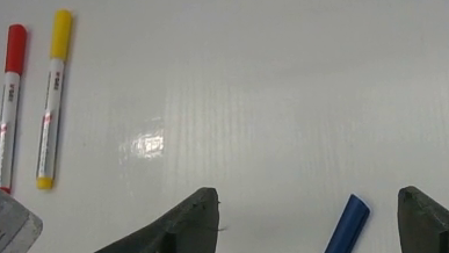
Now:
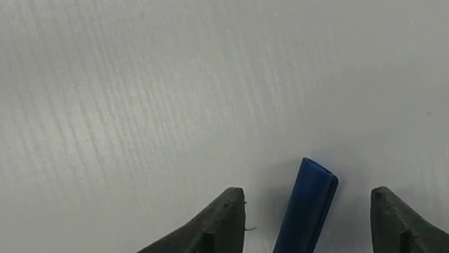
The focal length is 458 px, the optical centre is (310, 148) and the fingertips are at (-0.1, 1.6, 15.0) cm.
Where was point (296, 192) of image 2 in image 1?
[344, 215]
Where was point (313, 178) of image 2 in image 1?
[355, 207]
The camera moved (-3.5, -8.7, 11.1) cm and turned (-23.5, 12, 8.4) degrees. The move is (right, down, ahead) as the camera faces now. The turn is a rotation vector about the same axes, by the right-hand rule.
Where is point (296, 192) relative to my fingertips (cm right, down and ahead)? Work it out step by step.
Same point in image 1: (344, 215)
Lens distortion: small
Without the rotation = (344, 215) rotated by (23.5, -12, -8.4) degrees = (242, 25)
Parallax in y = 25 - 192 = -167 px
Pixels from centre = 25 - 148 = -123 px
Depth = (focal length * move down - pixels from centre * move ahead) / parallax = (458 * (-8.7) - (-123) * 11.1) / (-167) = (-3984.6 - (-1365.3)) / (-167) = -2619.3 / (-167) = 15.7 cm
Right of the camera = (x - centre x) * depth / focal length = (296 - 310) * 15.7 / 458 = -0.5 cm
Down from the camera = (y - centre y) * depth / focal length = (192 - 148) * 15.7 / 458 = 1.5 cm
Offset = (right, down, depth) - fingertips = (-0.5, 1.5, 15.7) - (-0.1, 1.6, 15.0) = (-0.4, -0.1, 0.7) cm
Between the fingers? yes
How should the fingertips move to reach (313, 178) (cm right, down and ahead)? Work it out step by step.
Same point in image 1: (355, 207)
Lens distortion: small
Without the rotation = (355, 207) rotated by (23.5, -12, -8.4) degrees = (252, 15)
Parallax in y = 15 - 178 = -163 px
Pixels from centre = 15 - 148 = -133 px
Depth = (focal length * move down - pixels from centre * move ahead) / parallax = (458 * (-8.7) - (-133) * 11.1) / (-163) = (-3984.6 - (-1476.3)) / (-163) = -2508.3 / (-163) = 15.4 cm
Right of the camera = (x - centre x) * depth / focal length = (313 - 310) * 15.4 / 458 = 0.1 cm
Down from the camera = (y - centre y) * depth / focal length = (178 - 148) * 15.4 / 458 = 1.0 cm
Offset = (right, down, depth) - fingertips = (0.1, 1.0, 15.4) - (-0.1, 1.6, 15.0) = (0.2, -0.6, 0.4) cm
Between the fingers? maybe
